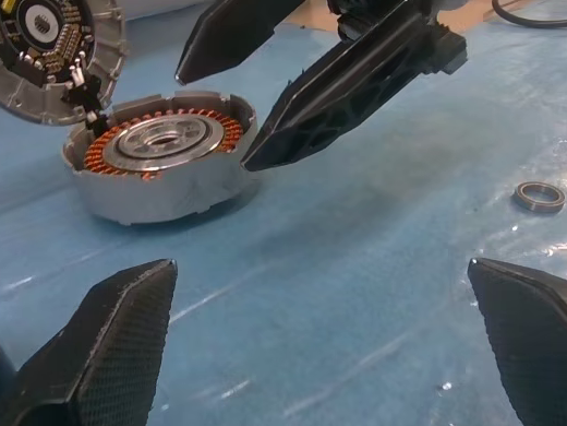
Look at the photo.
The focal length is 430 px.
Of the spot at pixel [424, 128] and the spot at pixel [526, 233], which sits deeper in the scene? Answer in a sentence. The more distant is the spot at pixel [424, 128].
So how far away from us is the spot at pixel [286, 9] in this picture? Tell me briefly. About 20.7 centimeters from the camera.
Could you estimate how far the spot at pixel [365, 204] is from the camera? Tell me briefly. Approximately 20.1 centimeters.
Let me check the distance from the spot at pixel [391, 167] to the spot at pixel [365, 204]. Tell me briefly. roughly 3.8 centimeters
